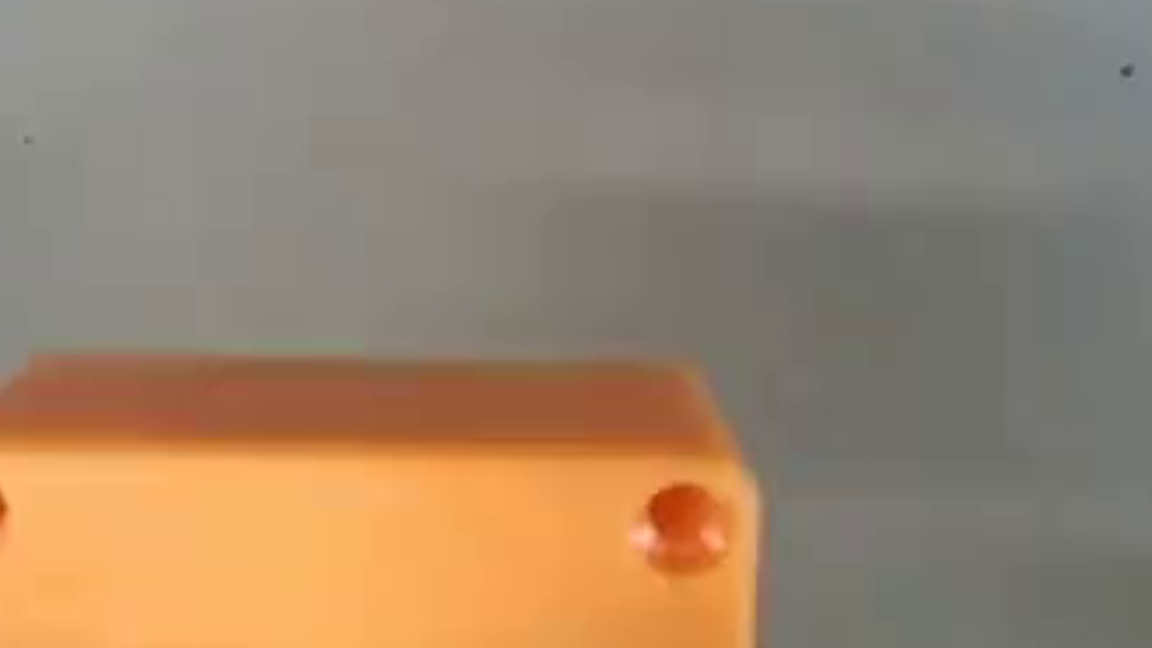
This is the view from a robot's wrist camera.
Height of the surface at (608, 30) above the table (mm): 0
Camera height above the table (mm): 370
